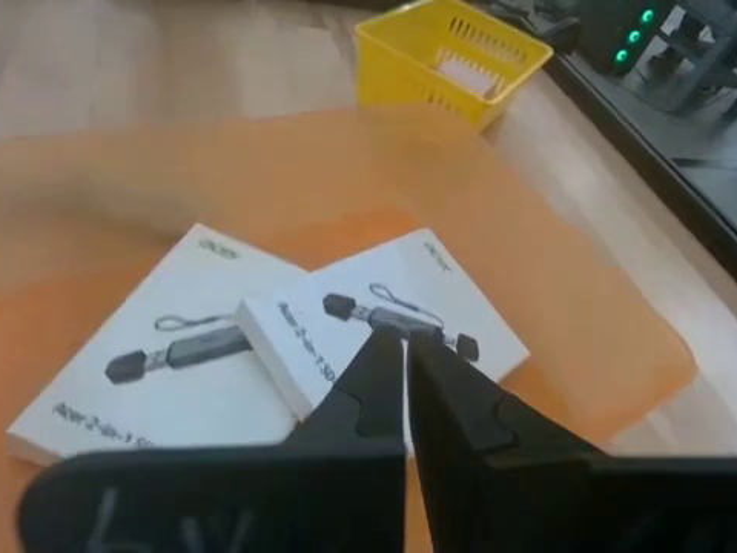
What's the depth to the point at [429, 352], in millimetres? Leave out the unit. 91
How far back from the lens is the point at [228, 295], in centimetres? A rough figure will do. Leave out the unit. 22
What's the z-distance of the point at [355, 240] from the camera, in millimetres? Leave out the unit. 287
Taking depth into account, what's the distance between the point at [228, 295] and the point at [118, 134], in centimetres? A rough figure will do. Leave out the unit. 14
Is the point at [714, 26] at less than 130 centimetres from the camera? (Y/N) N
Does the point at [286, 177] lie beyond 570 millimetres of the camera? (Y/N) N
